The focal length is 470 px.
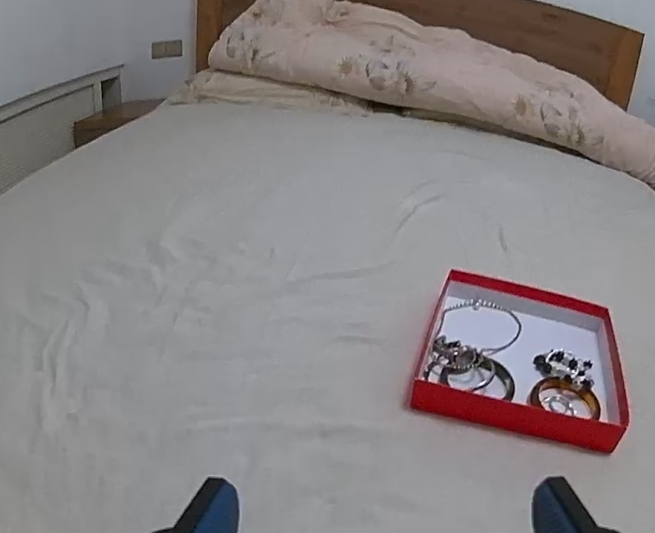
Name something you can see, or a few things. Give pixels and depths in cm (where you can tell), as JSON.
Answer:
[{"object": "amber bangle", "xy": [566, 404]}, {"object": "thin silver chain", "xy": [497, 319]}, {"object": "bed", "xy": [240, 339], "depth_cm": 48.5}, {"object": "red tray", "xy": [612, 377], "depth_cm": 41.1}]

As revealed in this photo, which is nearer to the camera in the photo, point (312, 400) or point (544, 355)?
point (312, 400)

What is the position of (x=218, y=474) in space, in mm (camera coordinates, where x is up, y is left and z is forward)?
(-159, 89, 338)

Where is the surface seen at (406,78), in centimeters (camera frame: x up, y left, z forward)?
(60.0, -23.0, 139.3)

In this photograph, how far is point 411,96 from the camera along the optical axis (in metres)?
1.410

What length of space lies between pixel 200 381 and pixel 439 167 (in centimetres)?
77.6

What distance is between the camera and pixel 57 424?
37.1 centimetres

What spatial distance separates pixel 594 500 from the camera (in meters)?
0.310

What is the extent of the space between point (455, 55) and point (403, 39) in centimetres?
19.8

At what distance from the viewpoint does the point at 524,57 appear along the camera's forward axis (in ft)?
5.031

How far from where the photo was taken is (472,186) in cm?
94.0

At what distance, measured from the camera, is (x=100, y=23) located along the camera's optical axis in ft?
5.825

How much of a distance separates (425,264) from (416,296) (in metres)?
0.083

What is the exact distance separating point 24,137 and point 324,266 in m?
1.629

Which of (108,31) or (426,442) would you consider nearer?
(426,442)

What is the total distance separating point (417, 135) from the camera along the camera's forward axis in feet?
4.163

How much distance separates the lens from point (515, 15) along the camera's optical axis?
1555 mm

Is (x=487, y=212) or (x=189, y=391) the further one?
(x=487, y=212)
